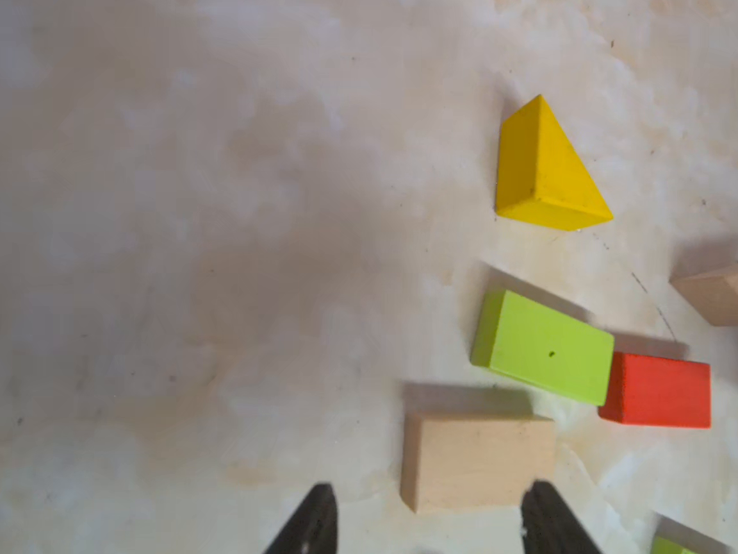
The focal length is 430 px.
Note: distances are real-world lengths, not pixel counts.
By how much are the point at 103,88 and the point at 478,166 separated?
0.136 m

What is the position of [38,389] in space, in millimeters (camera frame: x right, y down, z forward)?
(-91, 29, 136)

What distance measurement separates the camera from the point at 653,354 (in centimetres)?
20.3

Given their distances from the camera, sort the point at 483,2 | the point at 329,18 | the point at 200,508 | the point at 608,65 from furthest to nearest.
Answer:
the point at 608,65 > the point at 483,2 > the point at 329,18 > the point at 200,508

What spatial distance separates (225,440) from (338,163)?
0.318ft

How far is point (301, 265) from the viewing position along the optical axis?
6.25 inches

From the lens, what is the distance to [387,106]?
174 mm

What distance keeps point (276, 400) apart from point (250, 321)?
0.086ft

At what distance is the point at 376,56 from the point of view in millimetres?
175

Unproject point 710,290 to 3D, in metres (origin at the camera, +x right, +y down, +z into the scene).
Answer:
(0.171, 0.006, 0.196)

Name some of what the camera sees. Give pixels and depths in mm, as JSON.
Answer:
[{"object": "tan block", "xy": [475, 462], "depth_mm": 155}]

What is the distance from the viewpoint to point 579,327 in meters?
0.173

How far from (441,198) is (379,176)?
2.7cm

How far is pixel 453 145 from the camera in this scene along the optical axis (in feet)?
0.595

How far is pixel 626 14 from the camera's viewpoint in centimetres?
22.2

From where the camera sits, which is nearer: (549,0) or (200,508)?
(200,508)

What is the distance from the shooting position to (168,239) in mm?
148
